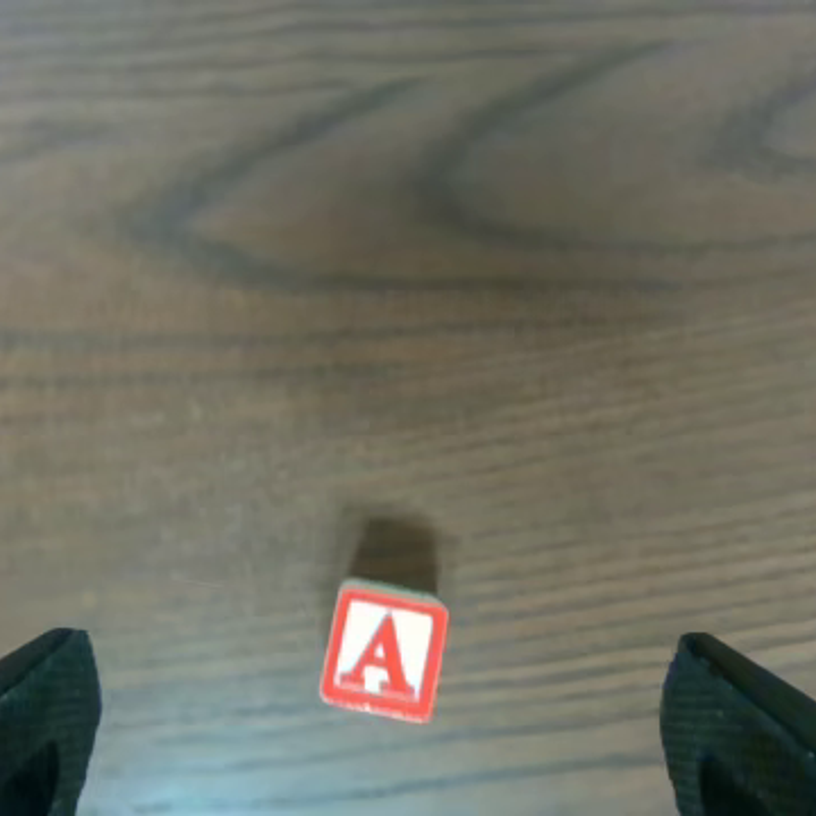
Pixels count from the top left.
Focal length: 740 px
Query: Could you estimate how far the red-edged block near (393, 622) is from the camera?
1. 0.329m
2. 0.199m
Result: 2. 0.199m
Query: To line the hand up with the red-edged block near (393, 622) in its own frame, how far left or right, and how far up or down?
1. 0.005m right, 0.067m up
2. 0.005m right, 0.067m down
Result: 2. 0.005m right, 0.067m down
